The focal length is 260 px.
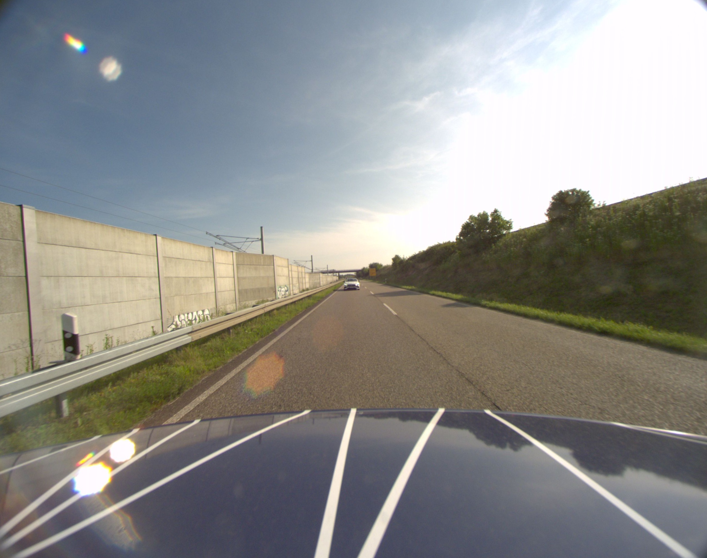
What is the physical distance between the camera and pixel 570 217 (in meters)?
18.1

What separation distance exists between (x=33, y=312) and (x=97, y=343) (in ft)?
7.55

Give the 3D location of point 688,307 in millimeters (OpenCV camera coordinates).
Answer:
(9099, 790, 7064)

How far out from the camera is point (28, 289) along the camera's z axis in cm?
746

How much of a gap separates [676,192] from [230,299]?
2574 centimetres

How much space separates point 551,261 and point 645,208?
4.18 m

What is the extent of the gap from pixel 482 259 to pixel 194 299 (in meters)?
23.3

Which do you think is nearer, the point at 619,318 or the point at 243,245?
the point at 619,318

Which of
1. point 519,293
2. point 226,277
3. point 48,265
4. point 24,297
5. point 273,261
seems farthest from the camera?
point 273,261

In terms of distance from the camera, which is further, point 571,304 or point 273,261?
point 273,261

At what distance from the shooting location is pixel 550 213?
63.0 ft

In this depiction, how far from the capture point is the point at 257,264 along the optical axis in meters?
23.0

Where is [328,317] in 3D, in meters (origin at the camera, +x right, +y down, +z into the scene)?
(-1.06, 1.62, 10.99)

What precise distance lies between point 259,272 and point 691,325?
2378 centimetres

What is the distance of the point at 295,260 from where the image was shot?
65113mm

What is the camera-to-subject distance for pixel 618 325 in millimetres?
7942

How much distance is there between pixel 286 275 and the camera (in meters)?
28.8

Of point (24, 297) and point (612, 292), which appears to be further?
point (612, 292)

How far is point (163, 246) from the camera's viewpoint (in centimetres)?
1295

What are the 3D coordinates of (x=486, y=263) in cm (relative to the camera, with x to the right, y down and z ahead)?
(1161, -140, 2274)

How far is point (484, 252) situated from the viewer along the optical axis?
995 inches

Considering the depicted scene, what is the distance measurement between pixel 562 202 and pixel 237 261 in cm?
2447

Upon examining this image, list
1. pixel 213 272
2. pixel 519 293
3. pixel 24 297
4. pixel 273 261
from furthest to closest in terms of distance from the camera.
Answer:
pixel 273 261 > pixel 213 272 > pixel 519 293 > pixel 24 297
